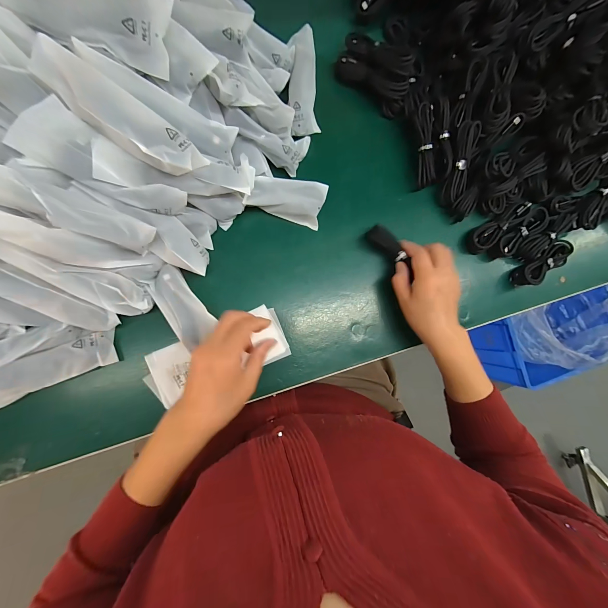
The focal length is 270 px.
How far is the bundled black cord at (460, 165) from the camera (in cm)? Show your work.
Opposite edges: (475, 120), (452, 220)
Real size ≈ 15.2 cm
Apparent size = √((475 - 452)² + (220 - 120)²) = 103 px
Distance = focal length × real size / apparent size = 270 × 15.2 / 103 = 39.8 cm
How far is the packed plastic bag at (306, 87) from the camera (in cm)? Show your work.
Opposite edges: (302, 26), (309, 135)
Real size ≈ 15.3 cm
Apparent size = √((309 - 302)² + (135 - 26)²) = 109 px
Distance = focal length × real size / apparent size = 270 × 15.3 / 109 = 37.9 cm
